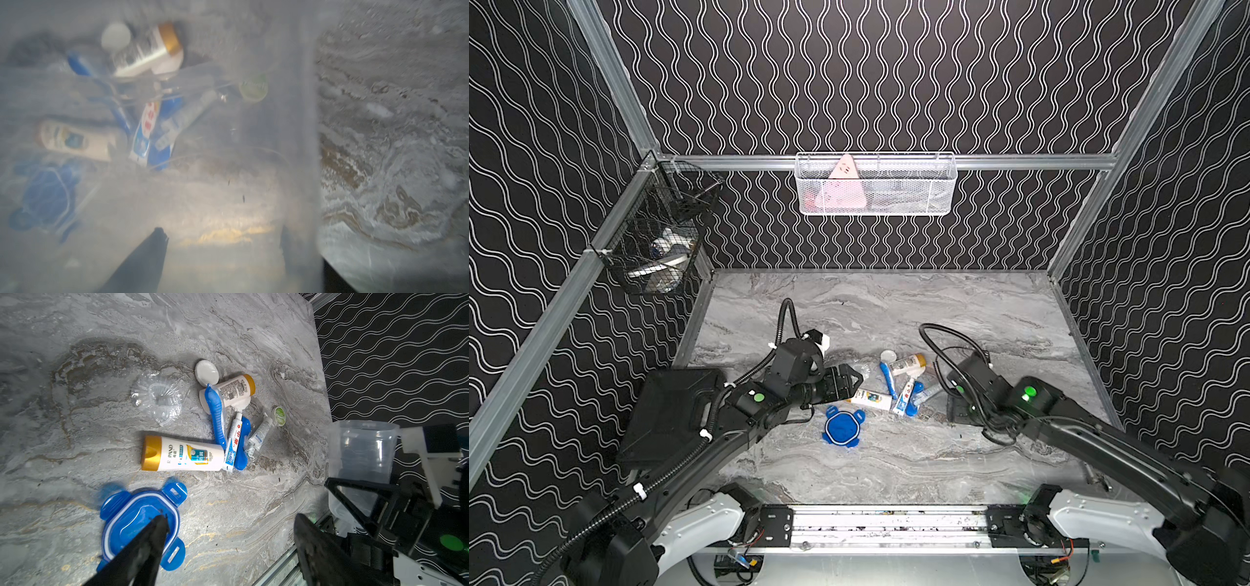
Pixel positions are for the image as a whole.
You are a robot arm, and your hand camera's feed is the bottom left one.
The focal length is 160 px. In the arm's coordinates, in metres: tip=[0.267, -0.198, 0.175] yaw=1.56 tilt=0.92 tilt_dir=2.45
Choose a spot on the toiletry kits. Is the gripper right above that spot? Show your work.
Toiletry kits: pixel (235, 442)
Spot straight below the gripper: (155, 493)
Error right in the picture: about 0.131 m
Error up in the picture: about 0.072 m
Picture right, in the arm's axes = (cos(yaw), sin(yaw)) = (cos(1.56), sin(1.56)) = (0.011, 1.000)
Picture up, in the arm's axes = (-sin(yaw), cos(yaw)) = (-1.000, 0.011)
Move = error right * picture right + error up * picture up = 0.131 * (0.011, 1.000) + 0.072 * (-1.000, 0.011) = (-0.071, 0.132) m
New position = tip + move = (0.267, -0.198) + (-0.071, 0.132) = (0.196, -0.066) m
Distance to move = sqrt((-0.071)^2 + 0.132^2) = 0.150 m
Lined up (within 0.02 m)? 0.150 >= 0.02, so no
